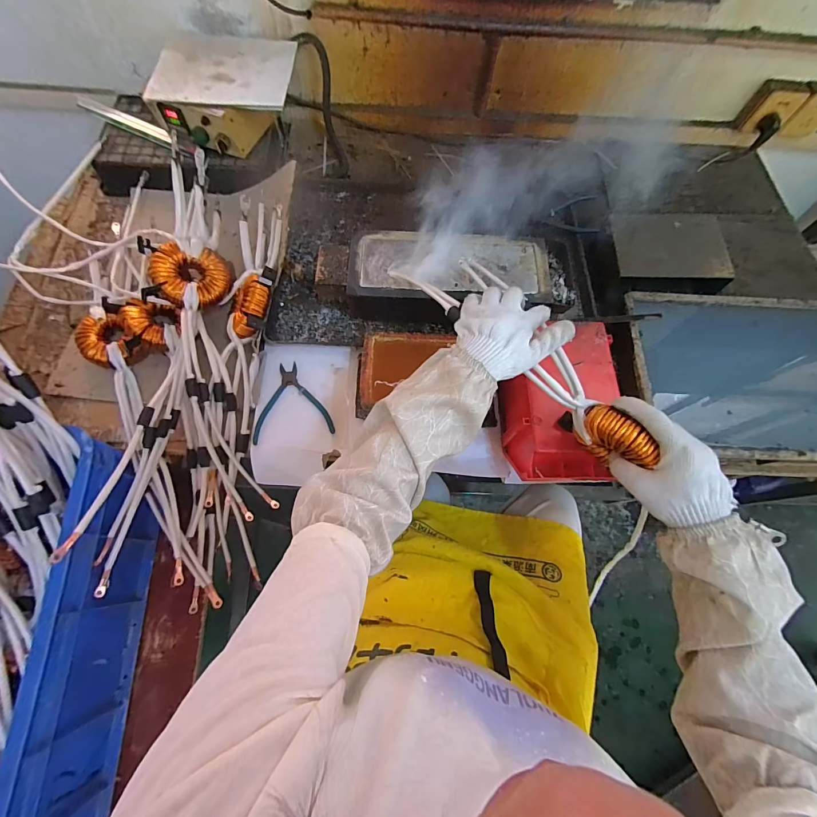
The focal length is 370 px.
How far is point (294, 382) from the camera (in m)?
0.616
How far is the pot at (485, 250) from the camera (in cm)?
66.5
